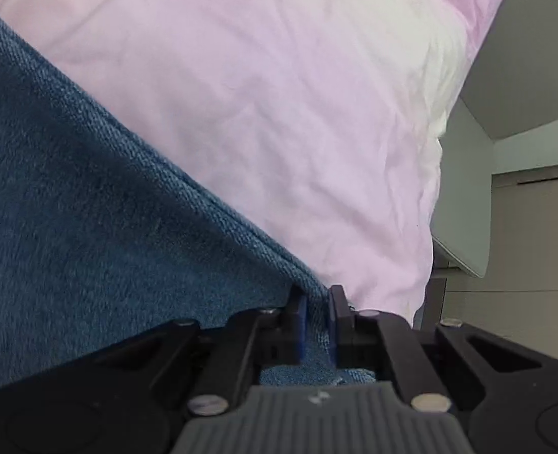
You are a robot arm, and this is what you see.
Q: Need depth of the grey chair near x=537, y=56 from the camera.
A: Looks like 61.3 cm.
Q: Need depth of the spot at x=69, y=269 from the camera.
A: Looks like 14.3 cm.
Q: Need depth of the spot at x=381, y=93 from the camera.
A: Looks like 27.6 cm.
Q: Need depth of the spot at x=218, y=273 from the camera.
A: Looks like 16.3 cm.
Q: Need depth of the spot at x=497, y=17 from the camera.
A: Looks like 57.9 cm.
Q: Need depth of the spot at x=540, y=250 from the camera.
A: Looks like 107.5 cm.
